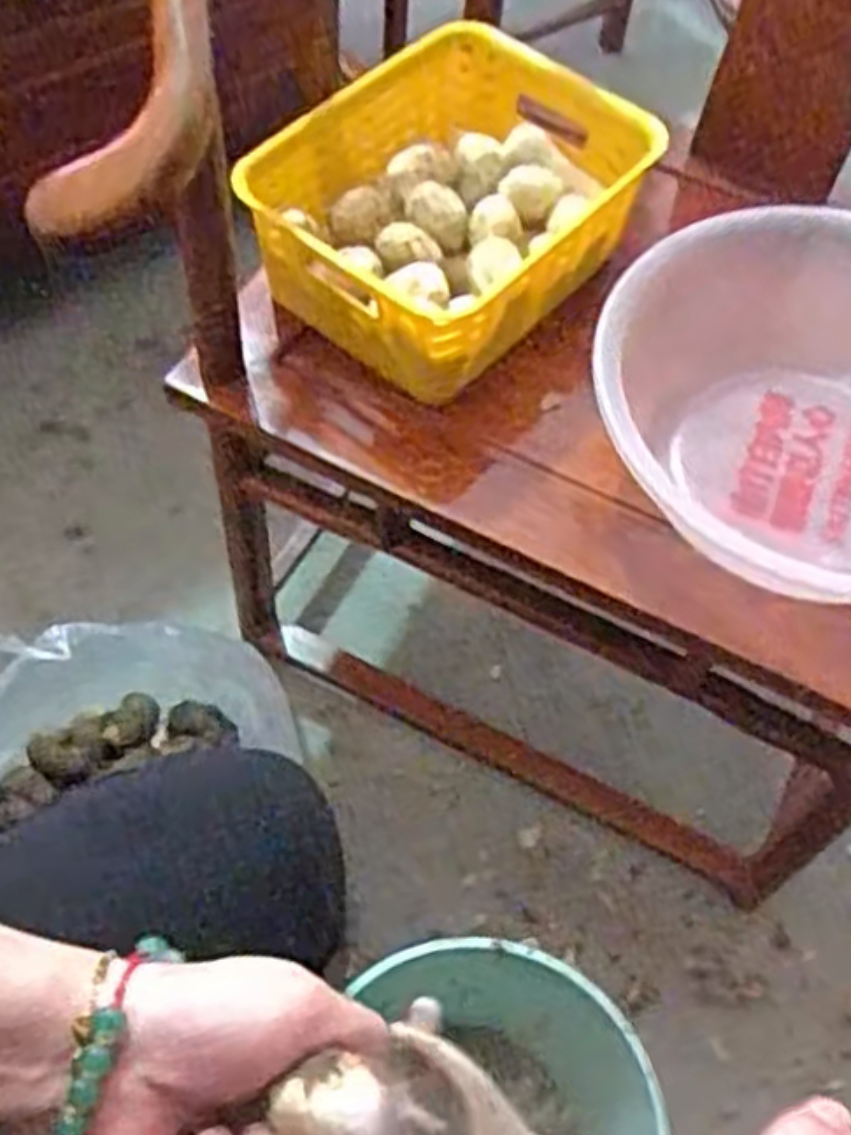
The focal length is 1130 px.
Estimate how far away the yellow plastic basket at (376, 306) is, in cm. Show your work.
Edges: (299, 323), (580, 74)
Real size ≈ 26.6 cm
Size in the image = √((580 − 299)² + (323 − 74)²) = 375 px
Distance from the camera = focal length × real size ÷ size in the image = 1130 × 26.6 ÷ 375 = 80.2 cm
